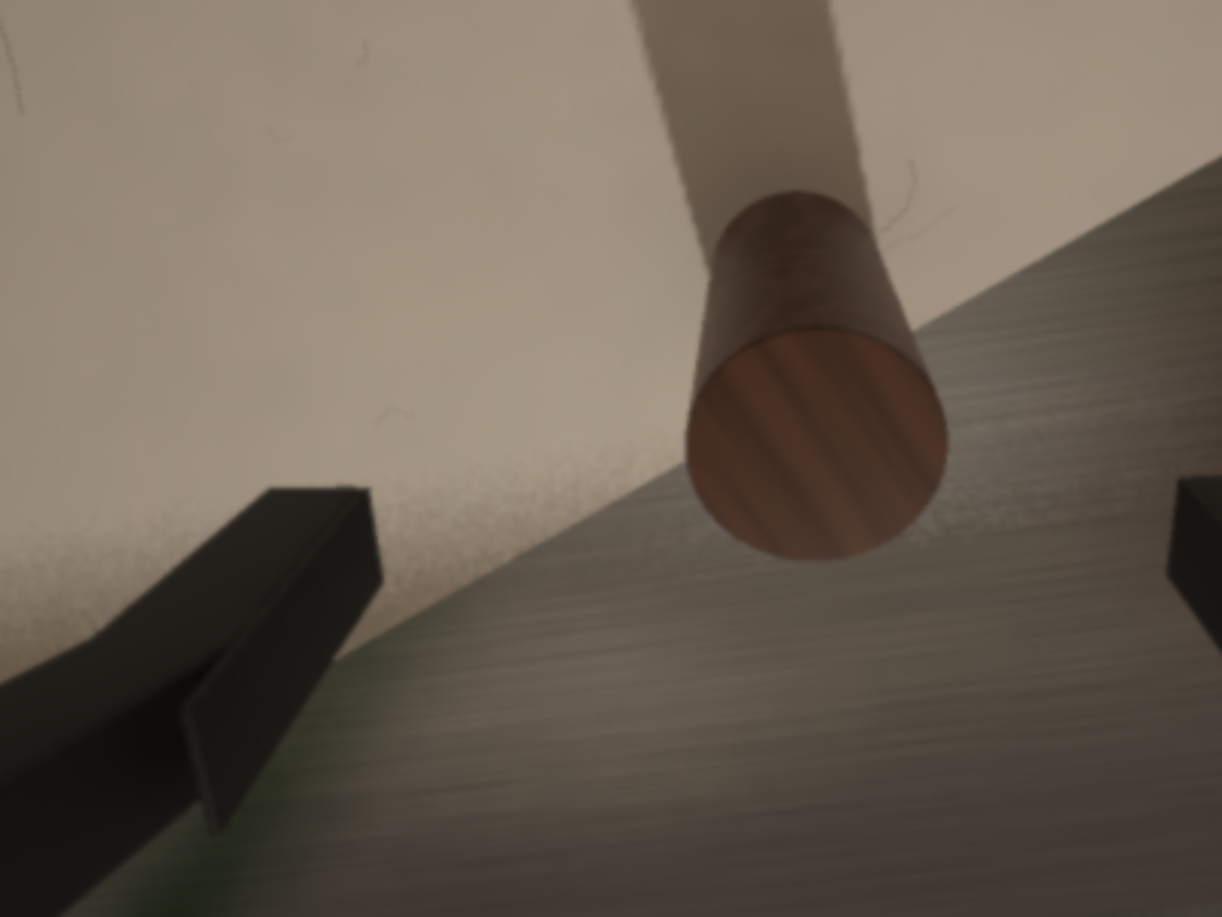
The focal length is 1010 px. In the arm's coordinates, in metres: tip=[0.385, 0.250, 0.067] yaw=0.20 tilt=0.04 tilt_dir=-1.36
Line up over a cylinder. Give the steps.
Cylinder: at (809, 388)
Spot straight below the gripper: (766, 402)
Gap right in the image ≈ 0.005 m
Gap up in the image ≈ 0.002 m
Image right, in the arm's axes = (cos(yaw), sin(yaw)) = (cos(0.20), sin(0.20)) = (0.980, 0.199)
Image up, in the arm's axes = (-sin(yaw), cos(yaw)) = (-0.199, 0.980)
Move = gap right · image right + gap up · image up = 0.005 · (0.980, 0.199) + 0.002 · (-0.199, 0.980) = (0.005, 0.003) m
New position = tip + move = (0.385, 0.250) + (0.005, 0.003) = (0.390, 0.253) m
Length of the move = √(0.005² + 0.003²) = 0.006 m
Lined up to begin with (within 0.02 m)? 0.006 < 0.02, so yes
